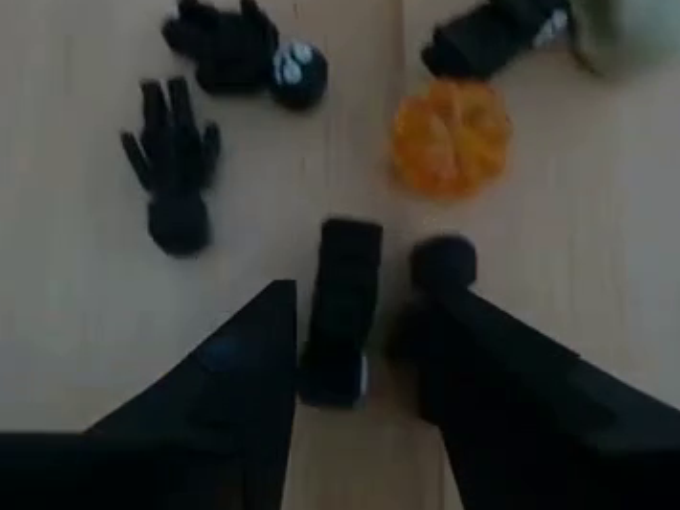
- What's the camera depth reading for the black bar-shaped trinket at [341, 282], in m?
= 0.116
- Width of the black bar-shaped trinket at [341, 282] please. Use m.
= 0.012
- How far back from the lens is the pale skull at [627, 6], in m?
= 0.125
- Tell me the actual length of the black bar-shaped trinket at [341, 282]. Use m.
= 0.035
